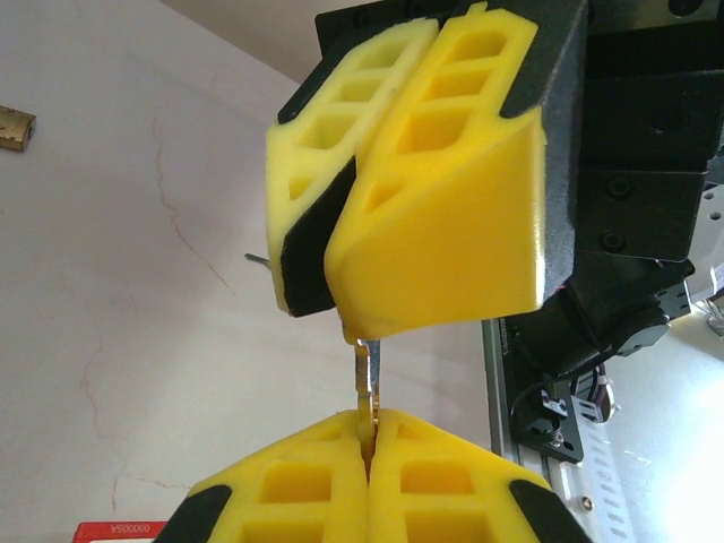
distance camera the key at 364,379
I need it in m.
It's 0.079 meters away.

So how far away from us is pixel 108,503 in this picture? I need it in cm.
19.7 centimeters.

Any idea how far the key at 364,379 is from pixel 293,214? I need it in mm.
Estimated: 32 millimeters.

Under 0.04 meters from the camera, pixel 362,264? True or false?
false

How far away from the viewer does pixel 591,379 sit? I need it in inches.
About 17.3 inches.

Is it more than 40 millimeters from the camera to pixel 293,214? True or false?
true

